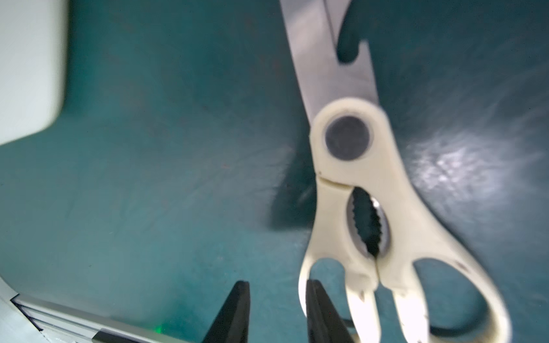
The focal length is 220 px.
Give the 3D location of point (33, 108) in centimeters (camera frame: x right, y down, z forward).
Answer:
(-11.6, -2.8, 10.0)

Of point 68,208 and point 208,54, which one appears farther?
point 68,208

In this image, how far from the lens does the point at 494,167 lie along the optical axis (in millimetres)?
76

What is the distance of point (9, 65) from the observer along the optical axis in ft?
0.276

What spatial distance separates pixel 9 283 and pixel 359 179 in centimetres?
47.1

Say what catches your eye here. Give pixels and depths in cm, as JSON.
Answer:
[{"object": "mat", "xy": [155, 151], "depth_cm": 11.4}, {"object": "cream shears", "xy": [352, 165], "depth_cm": 7.9}]

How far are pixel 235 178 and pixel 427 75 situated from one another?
0.082m

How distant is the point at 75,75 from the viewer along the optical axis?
10.7 cm

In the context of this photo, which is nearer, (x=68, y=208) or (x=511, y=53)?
(x=511, y=53)

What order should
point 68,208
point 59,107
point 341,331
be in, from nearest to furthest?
point 341,331
point 59,107
point 68,208

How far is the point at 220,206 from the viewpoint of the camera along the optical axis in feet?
0.384

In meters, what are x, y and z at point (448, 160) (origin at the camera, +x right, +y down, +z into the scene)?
(0.060, -0.003, 0.079)

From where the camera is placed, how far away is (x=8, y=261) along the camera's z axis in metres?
0.251

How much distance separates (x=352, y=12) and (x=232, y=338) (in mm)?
102

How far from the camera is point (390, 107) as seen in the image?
7.6 cm

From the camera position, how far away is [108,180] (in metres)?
0.134

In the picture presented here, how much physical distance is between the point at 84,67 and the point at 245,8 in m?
0.088

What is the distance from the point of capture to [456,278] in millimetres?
95
